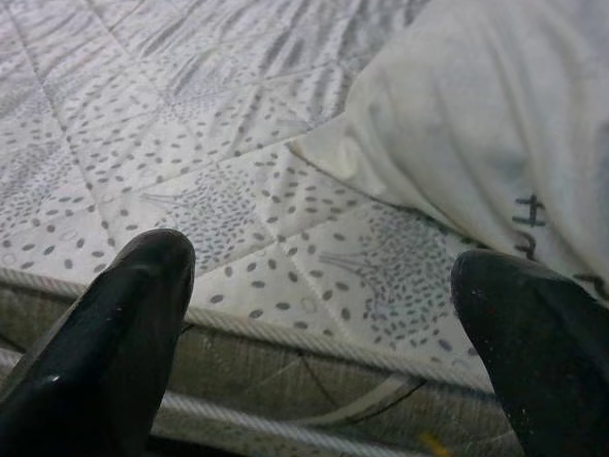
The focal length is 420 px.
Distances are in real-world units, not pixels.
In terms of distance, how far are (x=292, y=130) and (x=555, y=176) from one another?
231mm

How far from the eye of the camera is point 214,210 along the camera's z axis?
322 mm

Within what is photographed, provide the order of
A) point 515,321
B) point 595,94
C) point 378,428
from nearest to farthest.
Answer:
point 515,321 < point 595,94 < point 378,428

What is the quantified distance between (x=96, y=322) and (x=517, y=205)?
0.819 ft

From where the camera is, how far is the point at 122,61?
1.552 ft

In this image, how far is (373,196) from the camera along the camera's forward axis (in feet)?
1.11

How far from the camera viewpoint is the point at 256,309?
26.6cm

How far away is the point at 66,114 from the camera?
15.82 inches

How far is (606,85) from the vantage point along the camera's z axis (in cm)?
21.5

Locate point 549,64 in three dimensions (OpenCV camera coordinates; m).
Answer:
(0.136, -0.091, 0.234)

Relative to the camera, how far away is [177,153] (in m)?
0.37

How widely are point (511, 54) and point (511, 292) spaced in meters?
0.22

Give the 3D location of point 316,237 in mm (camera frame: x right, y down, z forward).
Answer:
(8, 7, 308)

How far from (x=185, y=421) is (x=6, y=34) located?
1.690ft

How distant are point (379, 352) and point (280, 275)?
0.270 feet

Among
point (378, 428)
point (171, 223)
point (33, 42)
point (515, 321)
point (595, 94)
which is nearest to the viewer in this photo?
point (515, 321)

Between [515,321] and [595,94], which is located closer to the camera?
[515,321]

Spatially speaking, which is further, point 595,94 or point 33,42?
point 33,42

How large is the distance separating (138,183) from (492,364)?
0.32m

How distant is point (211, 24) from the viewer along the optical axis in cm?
54.2

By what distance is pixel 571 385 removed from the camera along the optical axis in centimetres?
6.3

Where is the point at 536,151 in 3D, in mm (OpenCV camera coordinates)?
(129, -43, 233)

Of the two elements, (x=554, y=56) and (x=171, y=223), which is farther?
(x=171, y=223)
